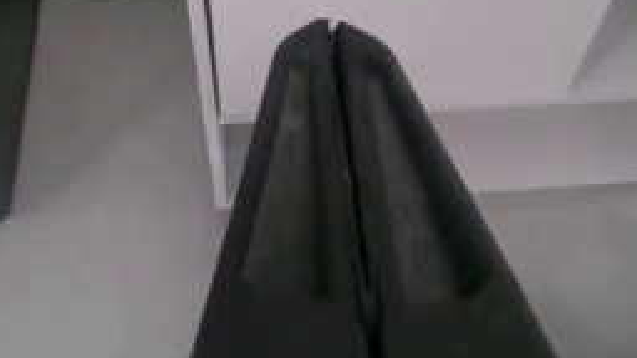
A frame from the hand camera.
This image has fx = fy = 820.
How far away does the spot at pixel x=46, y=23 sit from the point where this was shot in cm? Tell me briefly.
I'd say 61.4 centimetres.
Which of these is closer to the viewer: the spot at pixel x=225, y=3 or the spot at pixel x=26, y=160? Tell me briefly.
The spot at pixel x=225, y=3 is the nearer one.
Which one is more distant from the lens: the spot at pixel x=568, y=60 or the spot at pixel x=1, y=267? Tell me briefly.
The spot at pixel x=1, y=267 is farther.
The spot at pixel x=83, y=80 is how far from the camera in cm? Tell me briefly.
I'd say 58.6 centimetres.
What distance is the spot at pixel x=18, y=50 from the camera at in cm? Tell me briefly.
Close to 56.0 centimetres.
